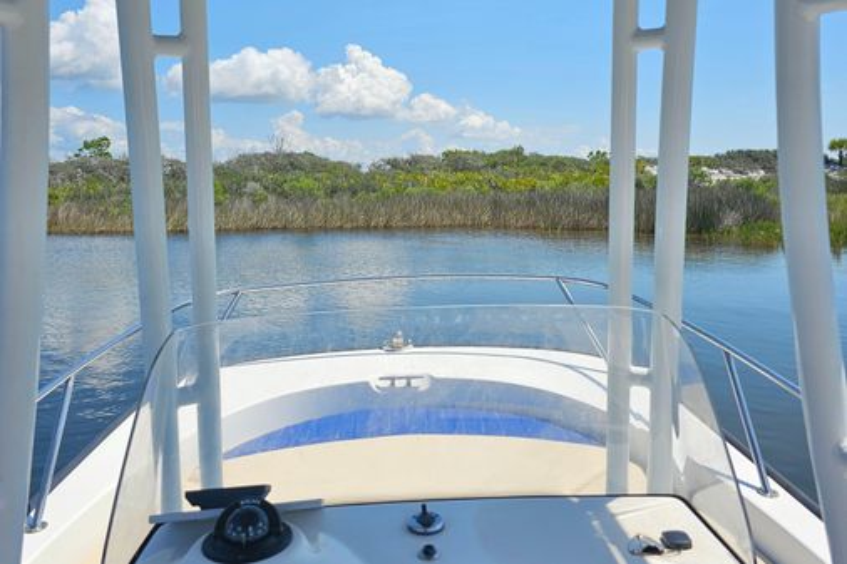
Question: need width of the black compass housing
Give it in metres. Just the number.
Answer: 0.11

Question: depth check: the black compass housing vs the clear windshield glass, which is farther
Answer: clear windshield glass

